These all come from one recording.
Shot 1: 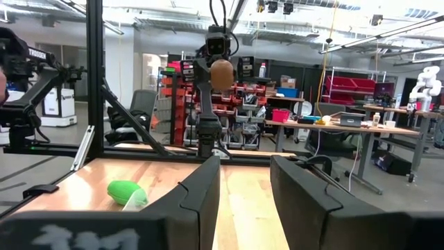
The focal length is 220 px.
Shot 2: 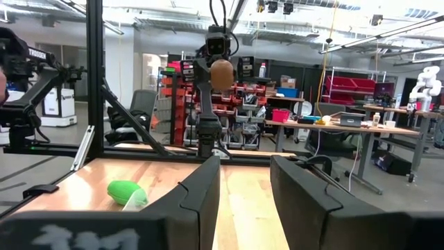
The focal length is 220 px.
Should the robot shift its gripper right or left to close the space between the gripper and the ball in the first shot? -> left
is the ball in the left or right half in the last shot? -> left
